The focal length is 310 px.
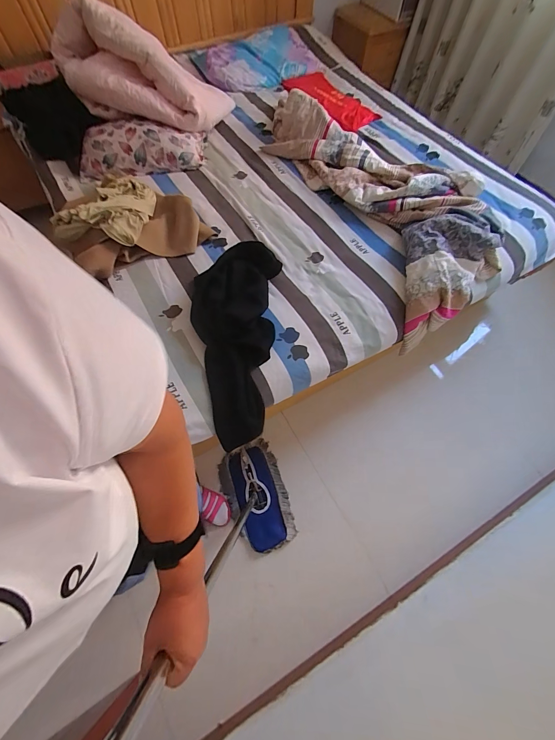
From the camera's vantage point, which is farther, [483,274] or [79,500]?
[483,274]

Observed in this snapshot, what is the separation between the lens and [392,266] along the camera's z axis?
3.697 ft

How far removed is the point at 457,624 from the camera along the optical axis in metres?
0.844

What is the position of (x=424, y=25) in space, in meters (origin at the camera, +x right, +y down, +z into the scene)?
(0.902, -2.110, 1.904)

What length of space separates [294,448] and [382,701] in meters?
0.775

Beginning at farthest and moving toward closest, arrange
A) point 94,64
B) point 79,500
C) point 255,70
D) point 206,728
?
point 255,70, point 94,64, point 206,728, point 79,500

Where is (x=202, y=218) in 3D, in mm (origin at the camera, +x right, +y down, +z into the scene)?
(-306, -621, 1271)

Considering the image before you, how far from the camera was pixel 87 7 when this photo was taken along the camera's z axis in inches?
46.63

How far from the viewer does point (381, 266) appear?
114.1 centimetres

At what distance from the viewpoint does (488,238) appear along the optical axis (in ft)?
3.325

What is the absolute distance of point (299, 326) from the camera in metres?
0.997

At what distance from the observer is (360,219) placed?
1260mm

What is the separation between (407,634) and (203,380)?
3.088 ft

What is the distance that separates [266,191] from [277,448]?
111.5 centimetres

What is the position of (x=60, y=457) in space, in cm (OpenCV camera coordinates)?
(-12.6, 5.1, 18.1)

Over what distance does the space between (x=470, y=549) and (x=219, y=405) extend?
1019mm

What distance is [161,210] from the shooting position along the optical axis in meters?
1.174

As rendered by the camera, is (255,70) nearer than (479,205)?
No

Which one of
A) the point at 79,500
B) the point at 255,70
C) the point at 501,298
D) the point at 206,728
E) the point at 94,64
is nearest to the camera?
the point at 79,500

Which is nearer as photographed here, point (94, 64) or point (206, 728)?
point (206, 728)

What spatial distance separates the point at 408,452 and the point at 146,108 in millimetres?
1918

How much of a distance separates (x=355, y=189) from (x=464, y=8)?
162.7 cm

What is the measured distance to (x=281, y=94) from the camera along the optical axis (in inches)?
67.44
